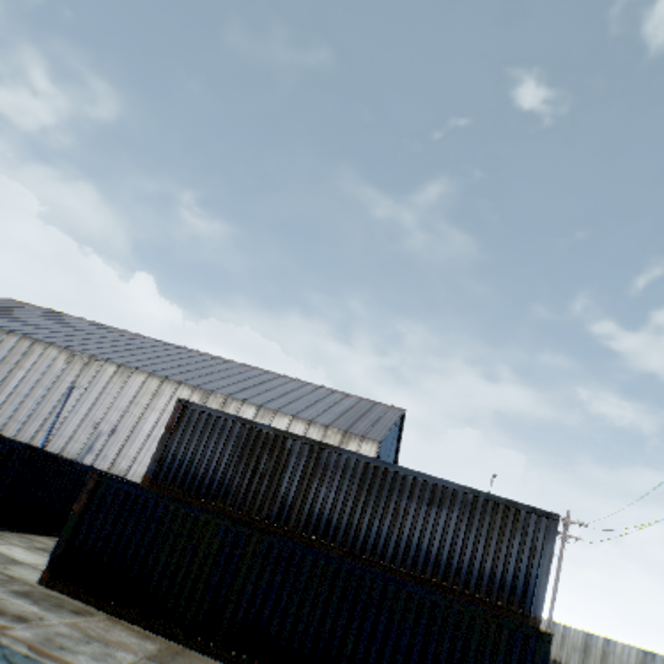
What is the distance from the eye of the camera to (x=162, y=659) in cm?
1178

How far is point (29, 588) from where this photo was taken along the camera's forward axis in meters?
13.8

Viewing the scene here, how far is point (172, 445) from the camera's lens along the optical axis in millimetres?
18177

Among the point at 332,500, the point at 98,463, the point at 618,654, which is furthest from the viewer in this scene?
the point at 98,463

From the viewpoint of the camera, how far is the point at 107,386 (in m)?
47.1

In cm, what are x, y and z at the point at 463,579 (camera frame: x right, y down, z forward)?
(361, 690, 1544)

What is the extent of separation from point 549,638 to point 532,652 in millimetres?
501

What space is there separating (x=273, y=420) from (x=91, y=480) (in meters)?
29.1

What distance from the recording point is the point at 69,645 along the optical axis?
420 inches

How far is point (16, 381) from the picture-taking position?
48001 millimetres

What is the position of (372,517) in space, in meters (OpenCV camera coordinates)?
(1.19, 5.52, 16.44)

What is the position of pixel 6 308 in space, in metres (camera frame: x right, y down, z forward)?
(-34.34, -2.05, 60.31)

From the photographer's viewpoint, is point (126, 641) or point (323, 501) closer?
point (126, 641)

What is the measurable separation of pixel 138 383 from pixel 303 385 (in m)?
15.7

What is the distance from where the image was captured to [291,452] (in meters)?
17.6

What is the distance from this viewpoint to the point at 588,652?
123ft

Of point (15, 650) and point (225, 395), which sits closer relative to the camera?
point (15, 650)

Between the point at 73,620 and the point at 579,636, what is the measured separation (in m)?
39.9

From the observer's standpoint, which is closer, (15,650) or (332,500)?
(15,650)

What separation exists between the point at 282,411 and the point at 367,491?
28531 mm

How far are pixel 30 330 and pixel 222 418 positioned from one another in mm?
42851

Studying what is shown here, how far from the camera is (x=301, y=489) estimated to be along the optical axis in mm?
17041

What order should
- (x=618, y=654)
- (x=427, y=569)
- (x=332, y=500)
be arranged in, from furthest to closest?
(x=618, y=654)
(x=332, y=500)
(x=427, y=569)
